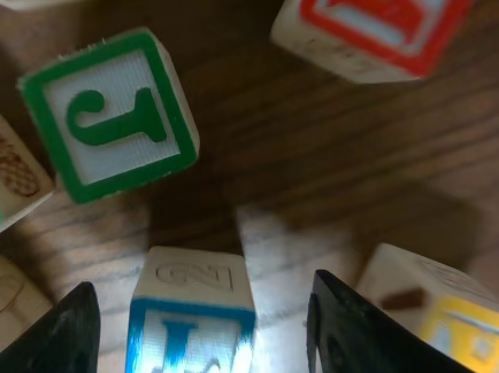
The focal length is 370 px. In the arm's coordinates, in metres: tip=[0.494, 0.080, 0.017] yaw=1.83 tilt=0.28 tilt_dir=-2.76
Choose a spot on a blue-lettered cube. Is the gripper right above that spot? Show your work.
Blue-lettered cube: pixel (192, 307)
Going straight down, the gripper lands at: (194, 311)
Offset right in the picture: about 0.000 m
Offset up in the picture: about 0.005 m
Picture right, in the arm's axes = (cos(yaw), sin(yaw)) = (cos(1.83), sin(1.83)) = (-0.256, 0.967)
Picture up, in the arm's axes = (-sin(yaw), cos(yaw)) = (-0.967, -0.256)
Move = offset right * picture right + offset up * picture up = 0.000 * (-0.256, 0.967) + 0.005 * (-0.967, -0.256) = (-0.005, -0.001) m
Goal = tip + move = (0.494, 0.080) + (-0.005, -0.001) = (0.489, 0.079) m
Distance to move = sqrt((-0.005)^2 + (-0.001)^2) = 0.005 m
Lined up (within 0.02 m)? 0.005 < 0.02, so yes
